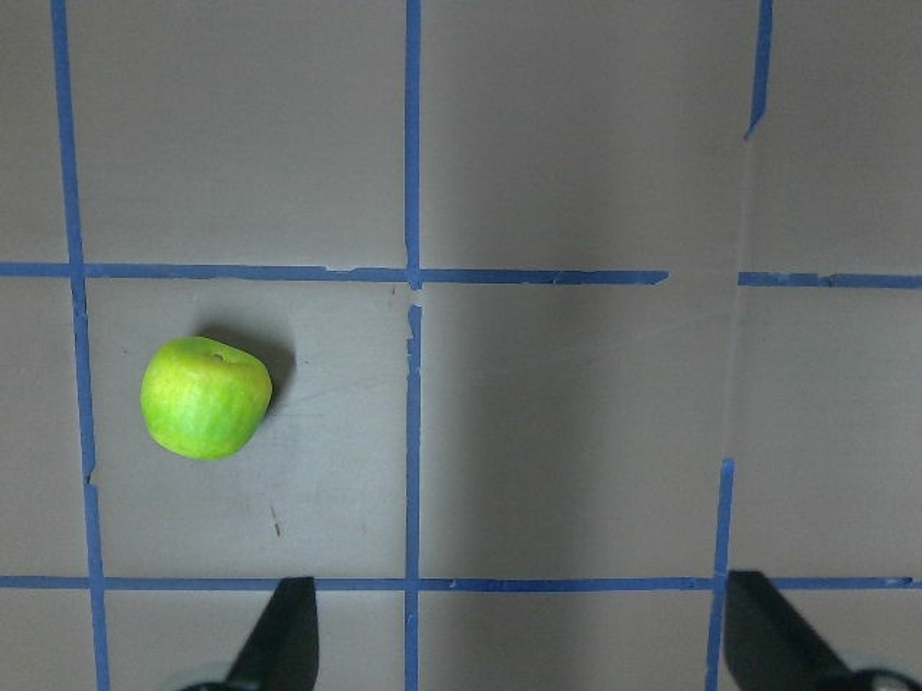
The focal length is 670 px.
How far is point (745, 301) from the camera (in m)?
0.495
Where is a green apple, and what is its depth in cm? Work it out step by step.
Location: (206, 389)
Endpoints: (144, 378), (259, 421)
Apparent size = √((259 − 144)² + (421 − 378)²) = 123 px
Actual size ≈ 7.7 cm
Depth = focal length × actual size / apparent size = 670 × 7.7 / 123 = 41.9 cm
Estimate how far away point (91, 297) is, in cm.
48.5
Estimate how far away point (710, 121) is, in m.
0.471
